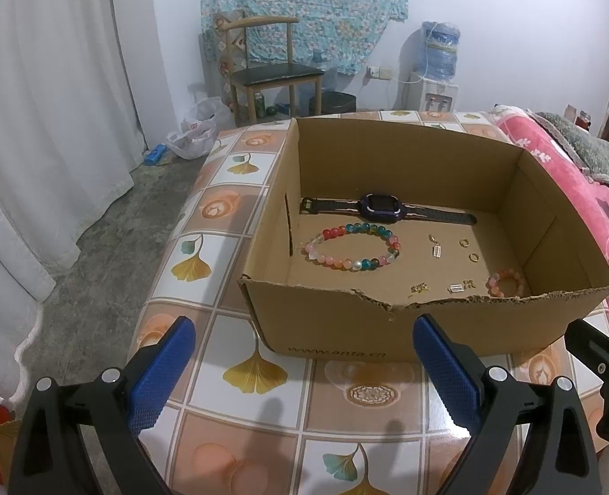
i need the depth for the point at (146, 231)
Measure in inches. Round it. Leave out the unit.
39
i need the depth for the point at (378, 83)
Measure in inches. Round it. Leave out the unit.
63
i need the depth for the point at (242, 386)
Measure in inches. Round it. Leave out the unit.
8
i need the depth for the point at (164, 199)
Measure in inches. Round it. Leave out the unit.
45
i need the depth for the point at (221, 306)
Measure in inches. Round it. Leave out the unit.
10
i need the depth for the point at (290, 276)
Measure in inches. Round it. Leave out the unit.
11
